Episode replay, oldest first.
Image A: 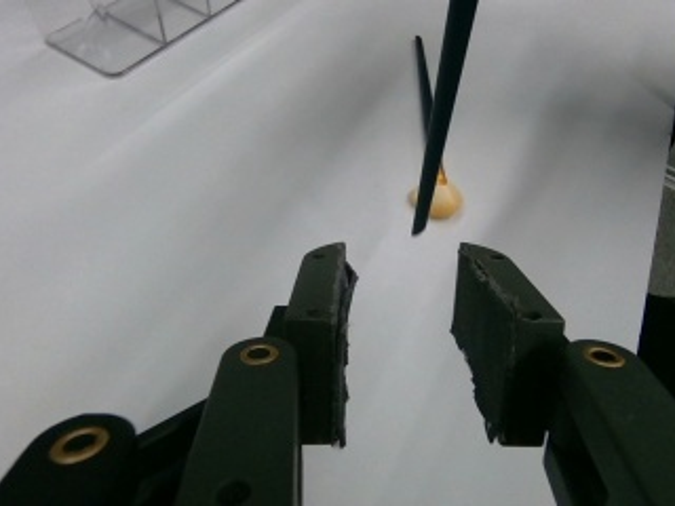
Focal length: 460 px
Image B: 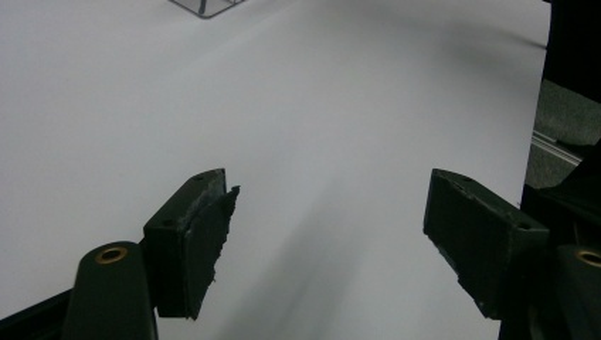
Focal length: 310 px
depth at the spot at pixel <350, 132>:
0.249 meters
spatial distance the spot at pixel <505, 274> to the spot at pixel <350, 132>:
0.188 meters
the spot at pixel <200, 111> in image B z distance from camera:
0.237 meters
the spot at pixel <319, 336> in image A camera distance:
0.075 meters
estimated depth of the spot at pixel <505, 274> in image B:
0.069 meters
